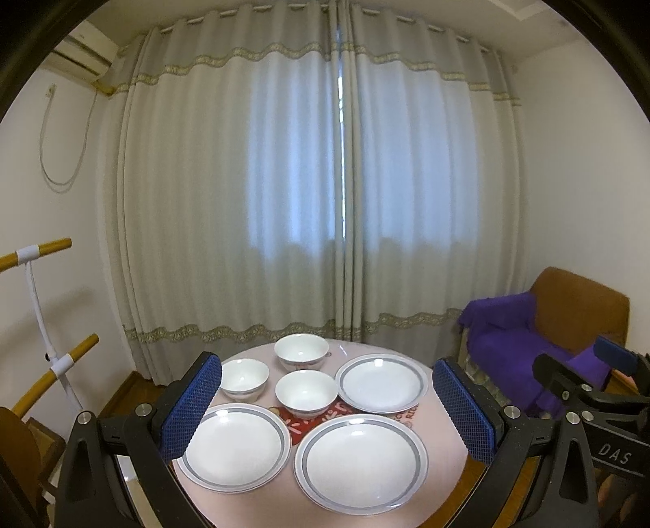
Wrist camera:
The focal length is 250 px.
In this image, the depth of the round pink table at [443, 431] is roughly 37 cm.
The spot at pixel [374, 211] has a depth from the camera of 116 cm.
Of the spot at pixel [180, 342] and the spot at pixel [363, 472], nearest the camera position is the spot at pixel [363, 472].
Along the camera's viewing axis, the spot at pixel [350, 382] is 54 cm out.
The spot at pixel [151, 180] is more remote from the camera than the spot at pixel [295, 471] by 74 cm.
